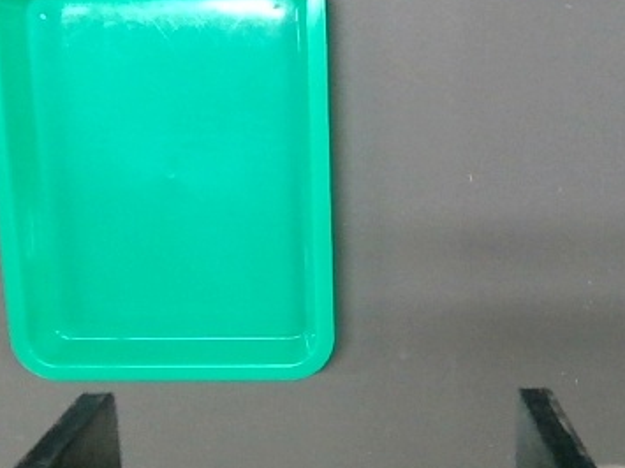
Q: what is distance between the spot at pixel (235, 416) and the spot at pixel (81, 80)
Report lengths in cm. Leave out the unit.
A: 30.9
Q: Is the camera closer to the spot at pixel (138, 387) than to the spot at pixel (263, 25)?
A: No.
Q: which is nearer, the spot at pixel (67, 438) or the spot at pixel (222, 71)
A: spot at pixel (67, 438)
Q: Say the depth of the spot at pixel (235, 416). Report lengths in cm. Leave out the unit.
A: 60.9
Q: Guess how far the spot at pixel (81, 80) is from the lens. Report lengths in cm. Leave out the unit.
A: 55.0
